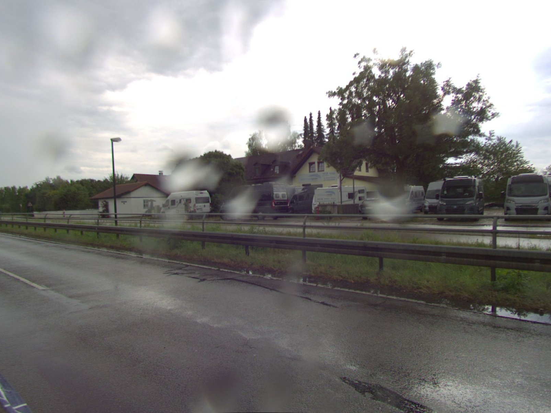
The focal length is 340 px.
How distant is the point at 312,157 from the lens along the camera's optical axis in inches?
1512

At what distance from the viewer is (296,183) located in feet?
131

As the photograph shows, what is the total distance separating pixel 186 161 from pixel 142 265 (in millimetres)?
27064

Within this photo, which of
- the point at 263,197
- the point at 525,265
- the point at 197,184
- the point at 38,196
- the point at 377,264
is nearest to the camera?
the point at 525,265

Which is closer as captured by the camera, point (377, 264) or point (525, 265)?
point (525, 265)

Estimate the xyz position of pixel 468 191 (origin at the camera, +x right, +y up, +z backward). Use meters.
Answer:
(11.56, 0.86, -21.05)

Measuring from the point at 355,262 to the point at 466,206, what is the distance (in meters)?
13.8

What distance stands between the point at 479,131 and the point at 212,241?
733 inches

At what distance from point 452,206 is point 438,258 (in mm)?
15146

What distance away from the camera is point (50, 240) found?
17590 mm

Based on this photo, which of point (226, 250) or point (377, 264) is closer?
point (377, 264)

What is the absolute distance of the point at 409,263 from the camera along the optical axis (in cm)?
811

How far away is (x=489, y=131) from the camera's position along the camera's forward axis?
18644mm

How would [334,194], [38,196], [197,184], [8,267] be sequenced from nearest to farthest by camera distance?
1. [8,267]
2. [334,194]
3. [197,184]
4. [38,196]

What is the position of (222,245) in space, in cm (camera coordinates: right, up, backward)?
(-185, -131, -1193)

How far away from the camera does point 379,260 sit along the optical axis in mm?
8461

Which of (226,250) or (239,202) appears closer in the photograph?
(226,250)

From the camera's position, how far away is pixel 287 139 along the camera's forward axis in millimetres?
77355

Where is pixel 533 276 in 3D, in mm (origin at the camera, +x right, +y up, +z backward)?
(4891, -1290, -6694)

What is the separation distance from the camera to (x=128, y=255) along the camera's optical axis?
435 inches

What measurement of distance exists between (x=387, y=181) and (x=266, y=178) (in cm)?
1467

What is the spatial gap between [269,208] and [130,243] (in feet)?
44.1

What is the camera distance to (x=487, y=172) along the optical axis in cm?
5476
